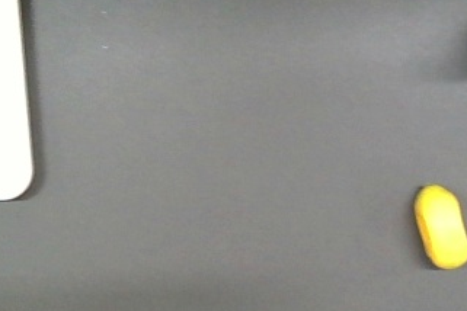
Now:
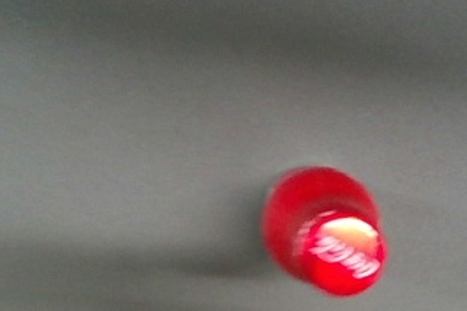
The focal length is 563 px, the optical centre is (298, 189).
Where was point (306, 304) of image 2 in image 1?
out of view
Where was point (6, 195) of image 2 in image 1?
[335, 47]
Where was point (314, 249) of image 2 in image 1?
out of view
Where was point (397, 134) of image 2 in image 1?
out of view
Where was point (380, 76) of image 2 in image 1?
out of view
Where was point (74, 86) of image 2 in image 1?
out of view
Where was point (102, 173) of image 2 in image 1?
[388, 24]
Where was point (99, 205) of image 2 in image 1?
[389, 44]
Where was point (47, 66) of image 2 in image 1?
out of view
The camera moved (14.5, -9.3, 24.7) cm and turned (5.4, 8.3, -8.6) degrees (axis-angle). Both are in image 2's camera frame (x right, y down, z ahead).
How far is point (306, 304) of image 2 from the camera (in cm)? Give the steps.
In image 1: out of view, so can't triangulate
Depth ≈ 34.8 cm
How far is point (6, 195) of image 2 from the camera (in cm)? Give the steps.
In image 1: (335, 47)
Lens distortion: small
Corrected for the turn = (335, 47) rotated by (-5.4, -8.3, 8.6) degrees = (270, 103)
Disparity in x = 270 − 6 = 264 px
Pixels from centre = 270 − 298 = -28 px
Depth = (focal length × move right − pixels from centre × move ahead) ÷ disparity = (563 × 14.5 − (-28) × 24.7) ÷ 264 = (8163.5 − (-691.6)) ÷ 264 = 8855.1 ÷ 264 = 33.5 cm
